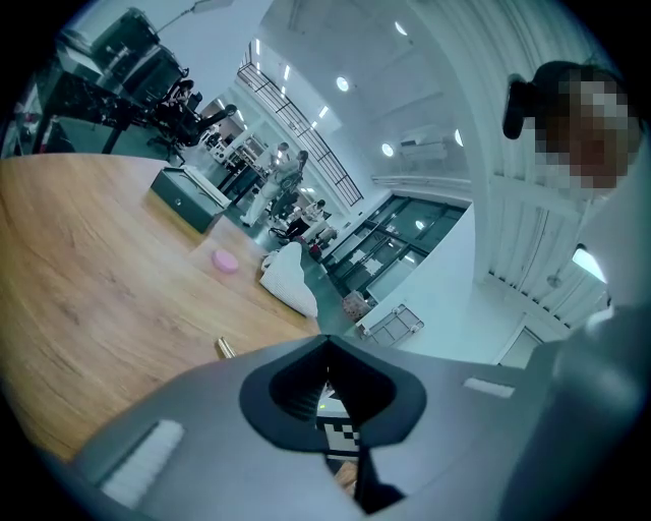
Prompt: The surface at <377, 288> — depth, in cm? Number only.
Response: 375.4

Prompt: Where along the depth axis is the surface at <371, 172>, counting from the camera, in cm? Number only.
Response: 547.0

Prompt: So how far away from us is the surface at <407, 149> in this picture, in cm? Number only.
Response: 369.2

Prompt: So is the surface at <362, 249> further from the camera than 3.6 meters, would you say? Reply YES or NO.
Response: YES

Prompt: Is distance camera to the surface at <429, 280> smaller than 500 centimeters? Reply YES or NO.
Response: YES

